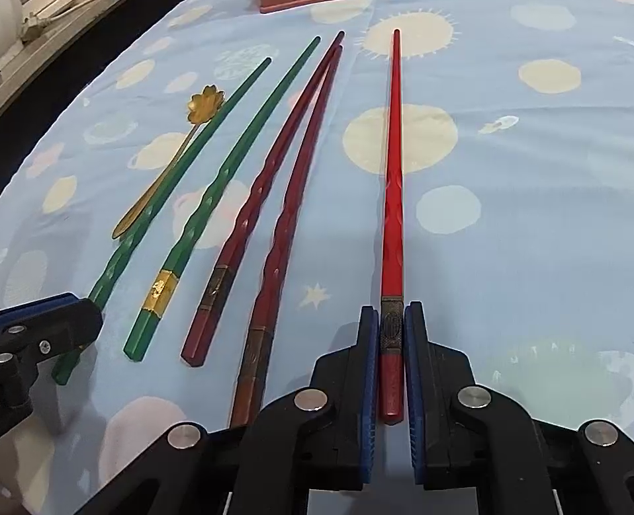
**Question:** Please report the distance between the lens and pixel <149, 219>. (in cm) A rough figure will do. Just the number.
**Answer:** 20

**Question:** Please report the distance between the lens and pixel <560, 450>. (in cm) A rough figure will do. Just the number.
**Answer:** 6

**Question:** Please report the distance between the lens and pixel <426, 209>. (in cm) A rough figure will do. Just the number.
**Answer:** 15

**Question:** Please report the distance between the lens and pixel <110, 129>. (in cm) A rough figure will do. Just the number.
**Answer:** 28

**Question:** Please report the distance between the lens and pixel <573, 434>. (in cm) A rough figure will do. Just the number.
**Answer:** 6

